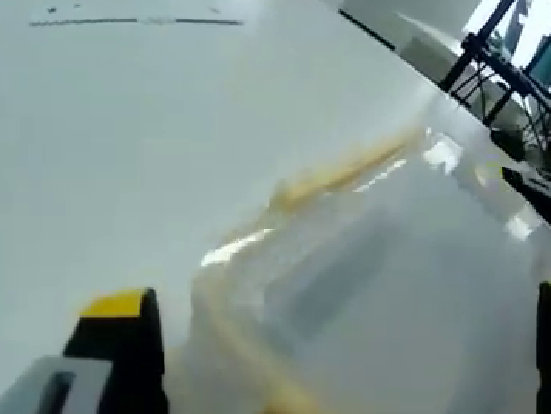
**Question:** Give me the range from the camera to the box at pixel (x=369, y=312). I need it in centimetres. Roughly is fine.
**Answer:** around 18 centimetres

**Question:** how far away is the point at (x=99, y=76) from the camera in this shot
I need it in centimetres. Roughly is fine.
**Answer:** around 22 centimetres

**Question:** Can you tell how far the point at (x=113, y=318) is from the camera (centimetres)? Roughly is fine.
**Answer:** around 9 centimetres

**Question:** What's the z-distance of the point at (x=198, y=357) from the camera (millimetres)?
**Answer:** around 131 millimetres

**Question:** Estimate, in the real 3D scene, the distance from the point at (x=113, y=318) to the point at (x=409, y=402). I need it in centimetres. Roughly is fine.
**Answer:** around 15 centimetres

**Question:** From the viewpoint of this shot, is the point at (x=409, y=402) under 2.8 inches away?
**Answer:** nope

